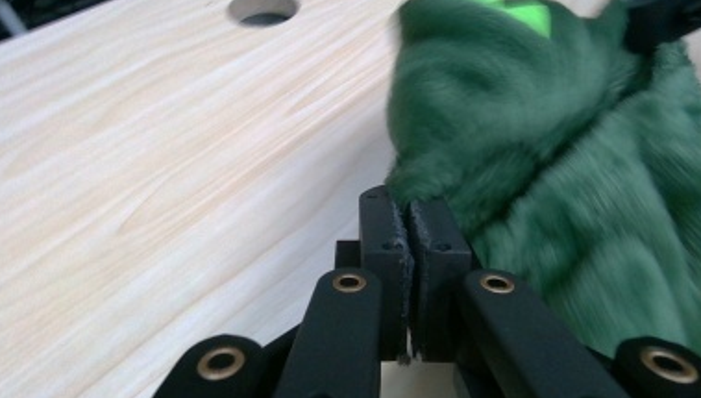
[request] Find the distance between the point at <570, 310> and the camera.
[reply] approx. 9.4 cm
[request] How far is it from the point at <639, 199> over to the point at <618, 274>?
[reply] approx. 2.5 cm
[request] From the camera, how far is the point at <520, 204>?
[reply] approx. 11.4 cm
[request] Find the distance between the point at <618, 274> and the camera.
[reply] approx. 9.9 cm
[request] Tell me how much more distant the point at <356, 226> is than the point at <433, 15>.
[reply] approx. 7.0 cm
[request] Give me the depth of the point at <639, 199>.
[reply] approx. 10.9 cm
[request] How far does the point at <596, 274> lie from the point of view of this shot?
[reply] approx. 9.9 cm
